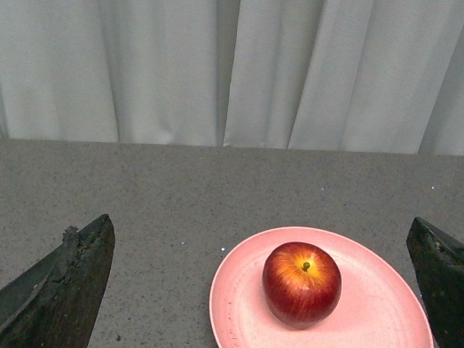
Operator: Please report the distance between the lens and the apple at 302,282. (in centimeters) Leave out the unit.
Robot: 33.9
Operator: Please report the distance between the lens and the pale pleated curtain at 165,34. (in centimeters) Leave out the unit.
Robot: 57.0
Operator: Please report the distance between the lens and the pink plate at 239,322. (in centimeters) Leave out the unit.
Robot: 36.9
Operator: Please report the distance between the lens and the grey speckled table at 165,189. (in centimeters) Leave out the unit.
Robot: 56.5
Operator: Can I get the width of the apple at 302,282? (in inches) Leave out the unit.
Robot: 3.1
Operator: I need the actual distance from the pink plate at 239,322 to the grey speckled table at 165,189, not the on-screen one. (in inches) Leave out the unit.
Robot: 10.1
